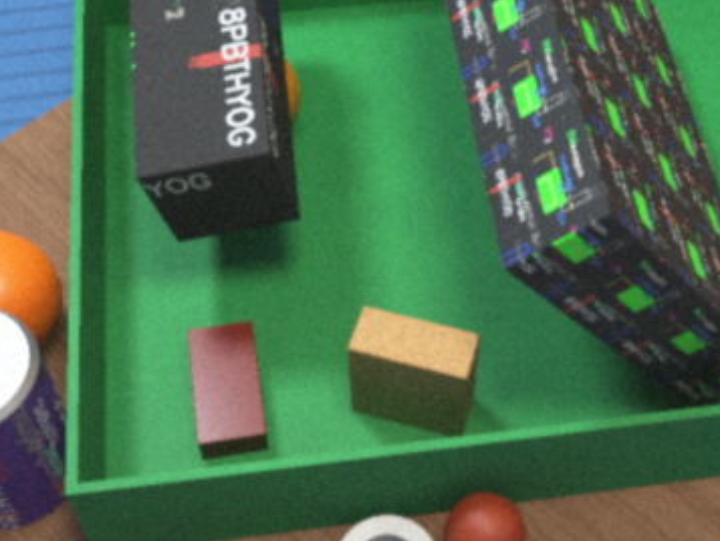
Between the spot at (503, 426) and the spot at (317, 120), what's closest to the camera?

The spot at (503, 426)

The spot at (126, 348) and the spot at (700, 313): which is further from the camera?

The spot at (126, 348)

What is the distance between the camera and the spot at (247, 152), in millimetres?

About 657 mm

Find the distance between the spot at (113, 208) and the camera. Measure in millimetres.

About 801 mm

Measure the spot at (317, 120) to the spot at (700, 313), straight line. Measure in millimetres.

About 321 mm

